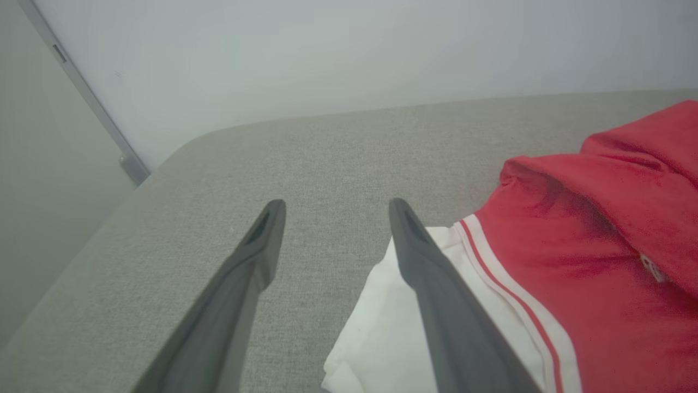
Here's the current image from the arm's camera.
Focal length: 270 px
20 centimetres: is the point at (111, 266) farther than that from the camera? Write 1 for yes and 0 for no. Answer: 1
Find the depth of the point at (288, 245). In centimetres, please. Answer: 23.0
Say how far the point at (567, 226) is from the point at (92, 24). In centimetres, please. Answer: 84.0
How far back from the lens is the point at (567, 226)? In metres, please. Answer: 0.186
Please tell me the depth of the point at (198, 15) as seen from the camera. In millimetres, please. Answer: 502
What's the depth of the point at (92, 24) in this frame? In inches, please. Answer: 20.3
